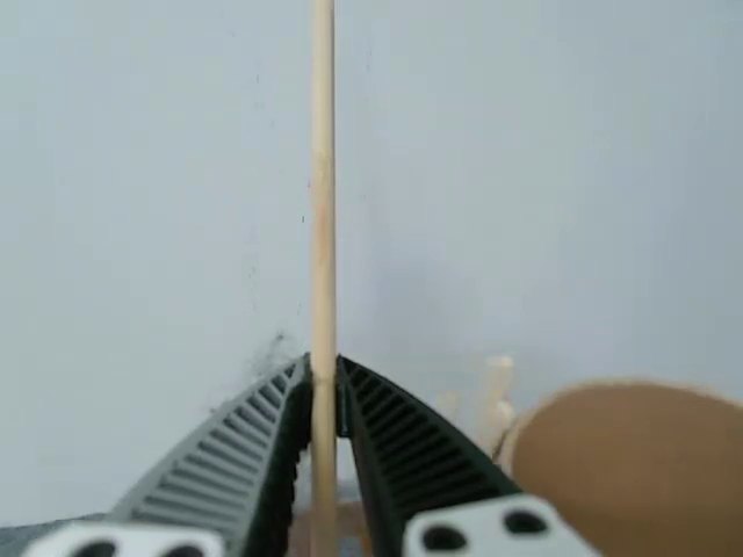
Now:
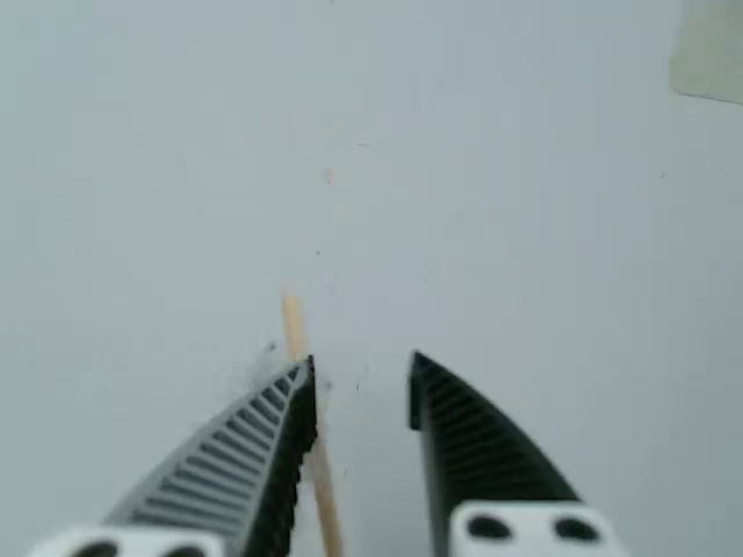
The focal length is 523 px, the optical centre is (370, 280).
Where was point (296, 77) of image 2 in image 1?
out of view
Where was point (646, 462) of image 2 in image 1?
[629, 279]
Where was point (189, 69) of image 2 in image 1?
out of view
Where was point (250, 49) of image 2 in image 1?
out of view
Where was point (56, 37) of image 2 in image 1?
out of view
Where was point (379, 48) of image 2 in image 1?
out of view
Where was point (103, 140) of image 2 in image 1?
out of view
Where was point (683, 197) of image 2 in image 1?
out of view
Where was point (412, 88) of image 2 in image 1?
out of view
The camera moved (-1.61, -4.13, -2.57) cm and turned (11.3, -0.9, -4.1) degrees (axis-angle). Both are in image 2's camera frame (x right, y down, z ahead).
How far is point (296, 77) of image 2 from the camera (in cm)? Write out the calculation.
Match in image 1: out of view, so can't triangulate
Depth by eye ≈ 25.5 cm
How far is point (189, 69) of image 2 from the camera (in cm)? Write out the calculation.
Match in image 1: out of view, so can't triangulate
Depth by eye ≈ 24.8 cm
